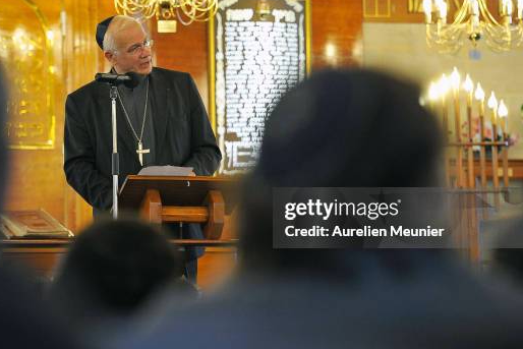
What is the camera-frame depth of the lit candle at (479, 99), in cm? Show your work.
Edges: (480, 83), (480, 115)
Physical span across the line of sight ≈ 22.4 cm
Span in the image = 115 - 83 = 32 px
Focal length ≈ 2250 px
Depth = focal length · physical span / span in the image = 2250 · 22.4 / 32 = 1575.0 cm
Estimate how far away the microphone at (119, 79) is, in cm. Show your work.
Edges: (95, 80), (138, 80)
Physical span across the line of sight ≈ 16.0 cm
Span in the image = 138 - 95 = 43 px
Depth = focal length · physical span / span in the image = 2250 · 16.0 / 43 = 837.2 cm
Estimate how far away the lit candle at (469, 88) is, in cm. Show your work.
Edges: (468, 74), (468, 107)
Physical span across the line of sight ≈ 22.3 cm
Span in the image = 107 - 74 = 33 px
Depth = focal length · physical span / span in the image = 2250 · 22.3 / 33 = 1520.5 cm
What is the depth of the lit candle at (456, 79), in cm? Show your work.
Edges: (455, 67), (456, 90)
Physical span across the line of sight ≈ 15.1 cm
Span in the image = √((456 - 455)² + (90 - 67)²) = 23 px
Depth = focal length · physical span / span in the image = 2250 · 15.1 / 23 = 1477.2 cm
